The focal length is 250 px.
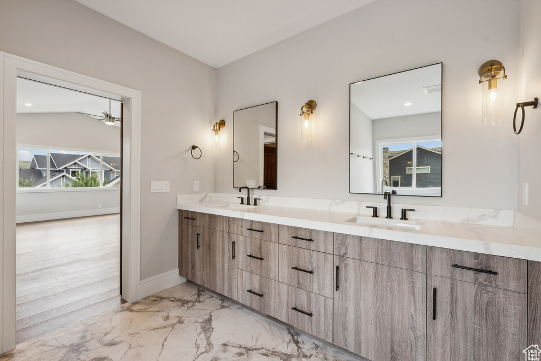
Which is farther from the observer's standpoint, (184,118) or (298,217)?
(184,118)

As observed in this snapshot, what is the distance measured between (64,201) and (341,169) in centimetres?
822

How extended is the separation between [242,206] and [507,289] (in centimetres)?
217

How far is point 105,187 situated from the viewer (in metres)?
8.10

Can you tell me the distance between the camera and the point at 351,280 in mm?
1631

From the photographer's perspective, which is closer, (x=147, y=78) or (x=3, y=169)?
(x=3, y=169)

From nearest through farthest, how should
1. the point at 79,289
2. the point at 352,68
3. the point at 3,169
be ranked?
the point at 3,169
the point at 352,68
the point at 79,289

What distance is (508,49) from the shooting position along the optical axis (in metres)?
1.60

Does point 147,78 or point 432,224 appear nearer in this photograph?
point 432,224

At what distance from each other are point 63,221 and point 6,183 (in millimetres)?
6371

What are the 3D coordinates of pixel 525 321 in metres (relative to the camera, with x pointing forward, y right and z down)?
(1.15, 1.16, 0.64)

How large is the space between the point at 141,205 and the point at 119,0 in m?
1.80

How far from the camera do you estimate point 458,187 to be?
1759mm

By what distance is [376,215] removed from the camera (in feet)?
6.61

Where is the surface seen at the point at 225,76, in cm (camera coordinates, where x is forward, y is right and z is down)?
(322, -57, -133)

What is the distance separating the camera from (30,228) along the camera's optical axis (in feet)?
19.0

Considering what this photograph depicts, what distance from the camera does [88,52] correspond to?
7.03ft

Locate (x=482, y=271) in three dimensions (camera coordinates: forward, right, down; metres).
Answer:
(1.23, 1.03, 0.44)

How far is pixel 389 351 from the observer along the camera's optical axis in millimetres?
1504

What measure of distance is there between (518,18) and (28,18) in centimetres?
332

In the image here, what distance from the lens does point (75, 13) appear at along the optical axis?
6.78ft

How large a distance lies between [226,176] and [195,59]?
4.81ft

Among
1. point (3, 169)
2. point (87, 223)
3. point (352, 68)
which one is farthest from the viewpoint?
point (87, 223)
